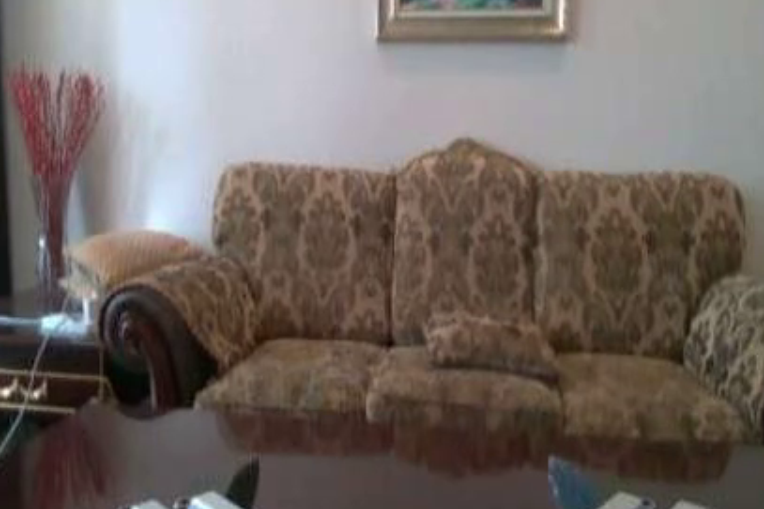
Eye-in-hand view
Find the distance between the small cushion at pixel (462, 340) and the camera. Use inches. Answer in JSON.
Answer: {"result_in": 76}
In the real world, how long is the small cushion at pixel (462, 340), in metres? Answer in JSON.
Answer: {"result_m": 0.40}
